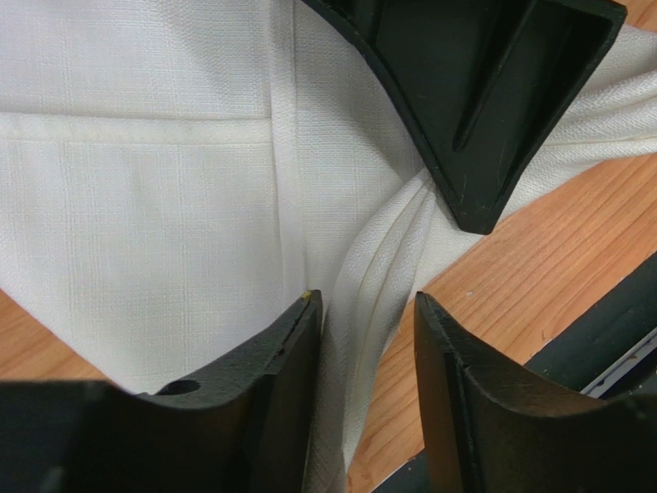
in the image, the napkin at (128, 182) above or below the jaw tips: above
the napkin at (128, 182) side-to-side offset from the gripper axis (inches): left by 3.5
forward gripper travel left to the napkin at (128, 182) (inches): 1.7
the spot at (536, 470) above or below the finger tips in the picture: below
